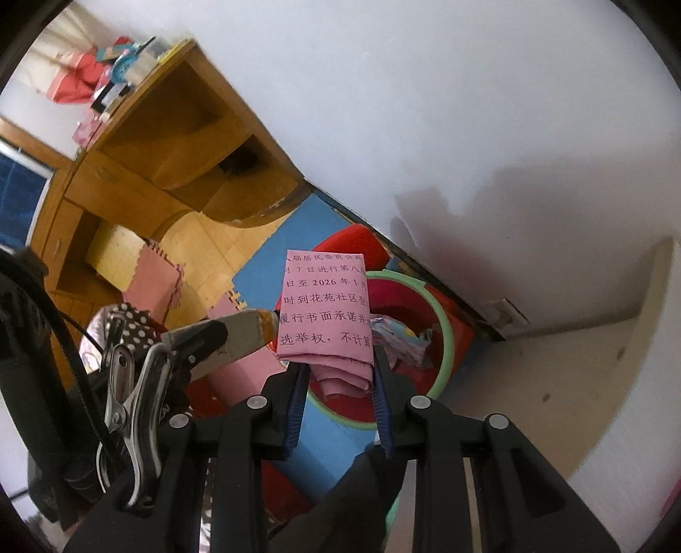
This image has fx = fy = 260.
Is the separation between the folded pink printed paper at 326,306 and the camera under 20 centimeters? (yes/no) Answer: yes
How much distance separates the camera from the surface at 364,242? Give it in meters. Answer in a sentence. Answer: The surface at 364,242 lies at roughly 0.466 meters from the camera.
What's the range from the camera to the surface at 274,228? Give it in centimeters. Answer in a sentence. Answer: In camera coordinates, the surface at 274,228 has a depth of 108.0 centimeters.
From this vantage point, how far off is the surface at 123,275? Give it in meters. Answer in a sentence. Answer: The range from the camera to the surface at 123,275 is 1.379 meters.
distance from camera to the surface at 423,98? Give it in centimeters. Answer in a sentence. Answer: In this image, the depth of the surface at 423,98 is roughly 19.9 centimeters.
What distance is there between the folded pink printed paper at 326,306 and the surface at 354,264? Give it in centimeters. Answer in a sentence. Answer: Measured point to point, the folded pink printed paper at 326,306 and the surface at 354,264 are 2.9 centimeters apart.
